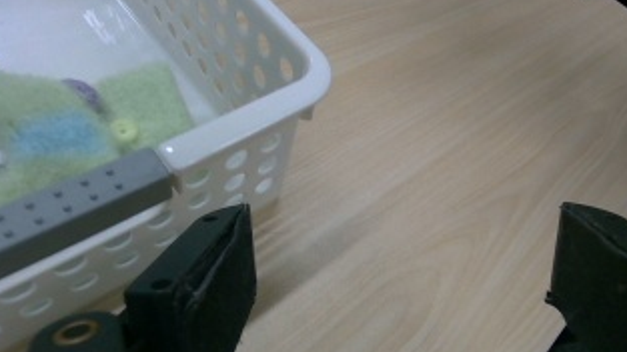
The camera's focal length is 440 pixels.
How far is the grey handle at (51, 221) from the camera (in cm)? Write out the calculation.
Physical size ≈ 1.4 cm
Opposite edges: (38, 193), (63, 247)
Apparent size = sqrt((63 - 38)^2 + (247 - 193)^2) = 60 px
Distance from the camera = focal length * physical size / apparent size = 440 * 1.4 / 60 = 10.3 cm
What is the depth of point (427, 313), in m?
0.20
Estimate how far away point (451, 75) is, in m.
0.30
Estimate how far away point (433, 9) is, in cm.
34.1
